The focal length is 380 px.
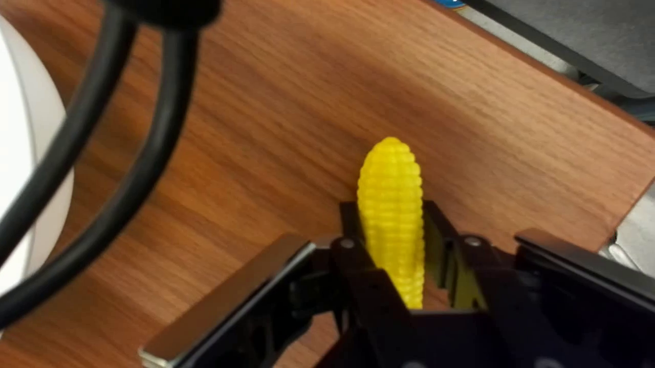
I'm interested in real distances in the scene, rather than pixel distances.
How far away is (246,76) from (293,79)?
0.024 meters

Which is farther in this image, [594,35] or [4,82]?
[594,35]

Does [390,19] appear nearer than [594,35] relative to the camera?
Yes

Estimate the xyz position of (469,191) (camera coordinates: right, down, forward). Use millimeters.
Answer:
(68, 3, 184)

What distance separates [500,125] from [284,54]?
0.362 feet

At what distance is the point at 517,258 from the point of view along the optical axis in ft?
0.405

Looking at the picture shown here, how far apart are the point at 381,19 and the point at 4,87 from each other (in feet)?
0.494

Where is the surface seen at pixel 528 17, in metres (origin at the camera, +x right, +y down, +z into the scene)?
(0.115, -0.097, 0.216)

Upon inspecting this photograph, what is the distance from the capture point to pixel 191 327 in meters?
0.088

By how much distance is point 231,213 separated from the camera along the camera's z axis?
0.191 meters

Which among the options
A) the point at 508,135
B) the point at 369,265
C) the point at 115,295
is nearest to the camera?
the point at 369,265

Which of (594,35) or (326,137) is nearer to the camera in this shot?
(326,137)

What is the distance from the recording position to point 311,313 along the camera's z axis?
0.398 feet

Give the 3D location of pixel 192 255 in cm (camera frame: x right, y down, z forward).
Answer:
(-7.2, 3.7, 19.6)

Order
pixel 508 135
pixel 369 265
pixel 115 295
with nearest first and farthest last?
pixel 369 265, pixel 508 135, pixel 115 295

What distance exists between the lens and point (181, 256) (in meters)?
0.197

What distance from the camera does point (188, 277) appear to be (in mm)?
197

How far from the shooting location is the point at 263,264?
11.4cm

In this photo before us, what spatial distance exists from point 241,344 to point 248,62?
0.143 metres

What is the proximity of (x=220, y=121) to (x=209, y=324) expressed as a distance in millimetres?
124

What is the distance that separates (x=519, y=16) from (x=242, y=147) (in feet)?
0.574

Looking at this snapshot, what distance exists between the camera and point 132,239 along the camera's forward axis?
0.656ft

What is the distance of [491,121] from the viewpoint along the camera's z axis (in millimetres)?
181
